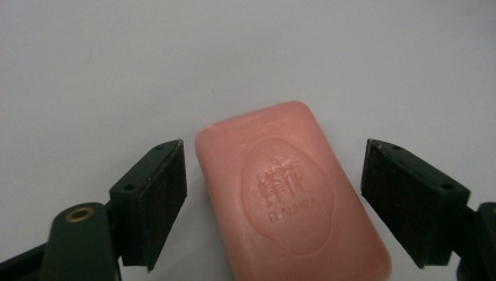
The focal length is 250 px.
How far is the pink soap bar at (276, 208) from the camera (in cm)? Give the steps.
True size ~ 4.9 cm
Edge pixels: (220, 226), (350, 186)
Apparent size = sqrt((350 - 220)**2 + (226 - 186)**2) = 136 px
Distance = focal length * true size / apparent size = 250 * 4.9 / 136 = 9.0 cm
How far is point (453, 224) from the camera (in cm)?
6.3
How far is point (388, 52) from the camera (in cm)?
16.0
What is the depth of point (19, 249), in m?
0.107
